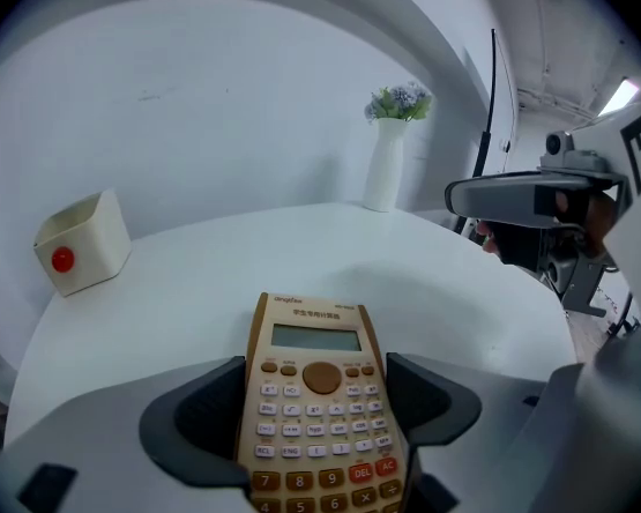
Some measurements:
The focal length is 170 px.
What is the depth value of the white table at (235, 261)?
215 millimeters.
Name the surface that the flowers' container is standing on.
A white table
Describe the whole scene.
A gripper's dark jaws are around a beige and brown calculator in the foreground, over a white table. A cream-coloured box with a red dot sits on the left, and a white vase of bluish flowers stands near the back. On the right, a hand is at another grey and black device, with a pale wall behind the table.
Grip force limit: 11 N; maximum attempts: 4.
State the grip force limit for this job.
11 N
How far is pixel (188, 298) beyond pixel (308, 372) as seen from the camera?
64 millimeters.
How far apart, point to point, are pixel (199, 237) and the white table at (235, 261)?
115 millimeters.
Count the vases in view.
One
